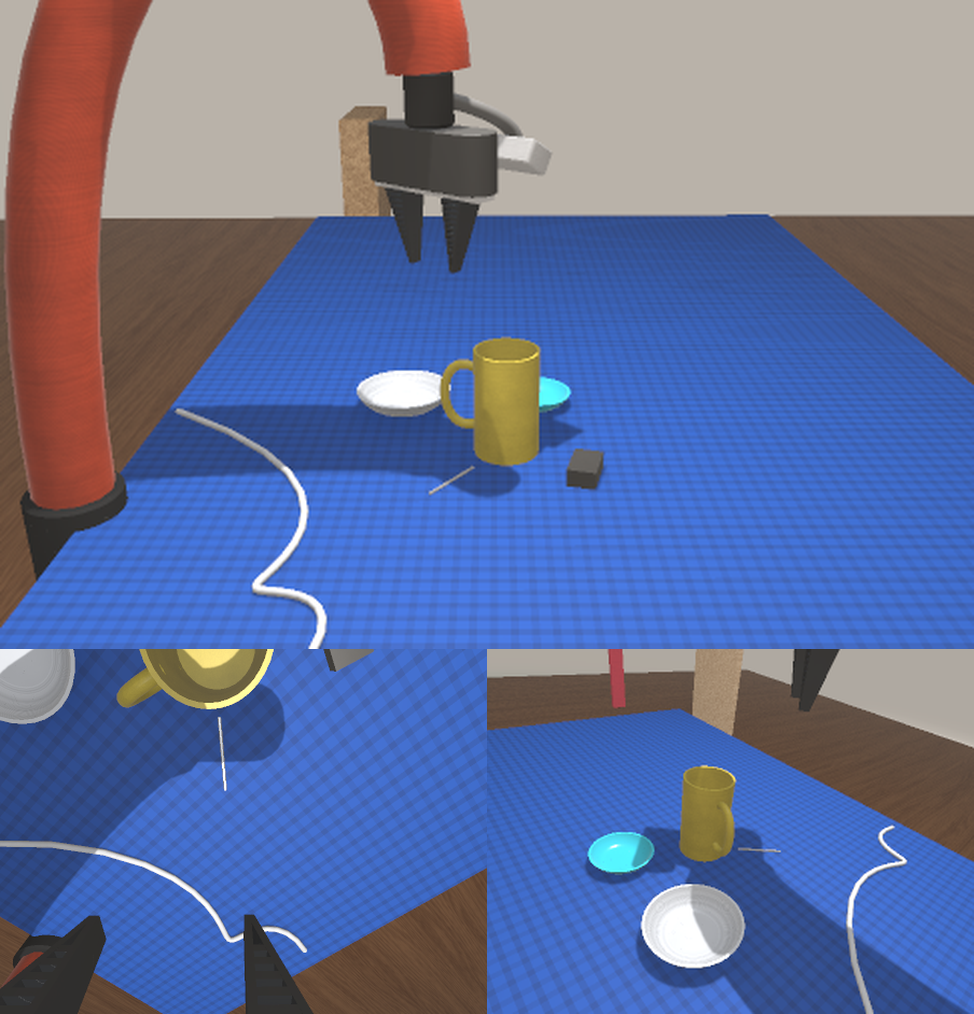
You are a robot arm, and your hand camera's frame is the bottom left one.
Of the spot at pixel (281,901) and the spot at pixel (449,903), which lies nearer to the camera? Reply in plain English.
Looks like the spot at pixel (281,901).
Camera distance of the spot at pixel (336,987), in millimetres? Reply in plain English.
1682 millimeters from the camera.
Not the pixel distance, the real one: how far is the spot at pixel (37,859) from the spot at pixel (281,901), in millimetres? Reply in plain English.
Close to 277 millimeters.
Is the spot at pixel (238,855) nearer than 200 millimeters to the camera or not?
no
So is the spot at pixel (37,859) further from the camera than 660 millimeters, would you say?
no
distance from camera to the spot at pixel (412,969), in millimetres? Reply in plain English.
It's roughly 1632 millimeters from the lens.
